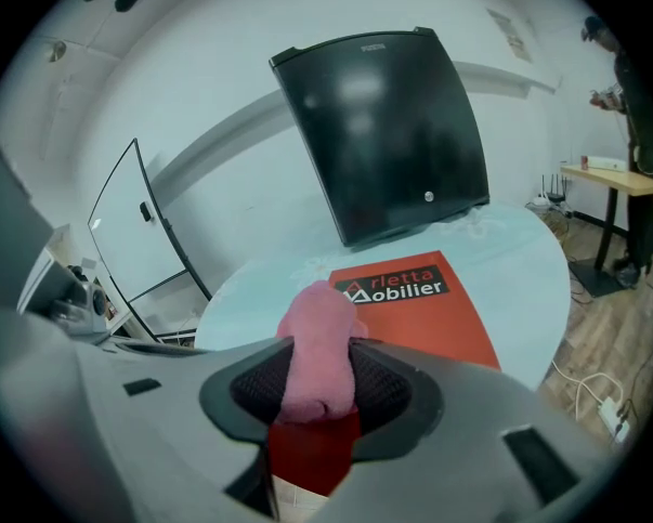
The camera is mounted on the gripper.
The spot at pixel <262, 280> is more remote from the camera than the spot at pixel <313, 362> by 35.5 cm.
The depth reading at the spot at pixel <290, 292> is 32.6 cm.
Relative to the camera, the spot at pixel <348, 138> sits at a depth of 26.7 cm.
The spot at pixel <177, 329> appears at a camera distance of 119.0 cm.
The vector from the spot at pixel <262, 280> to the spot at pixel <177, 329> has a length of 161.4 cm.
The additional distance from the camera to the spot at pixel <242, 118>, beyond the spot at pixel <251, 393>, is 59.4 cm.
